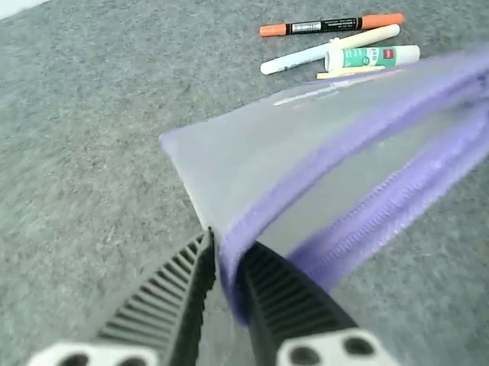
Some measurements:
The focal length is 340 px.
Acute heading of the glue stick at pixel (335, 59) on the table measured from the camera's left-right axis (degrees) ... 1 deg
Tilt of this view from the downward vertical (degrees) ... 23 deg
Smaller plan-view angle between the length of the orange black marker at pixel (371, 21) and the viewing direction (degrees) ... 89 deg
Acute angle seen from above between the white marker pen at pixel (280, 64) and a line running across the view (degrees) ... 19 deg
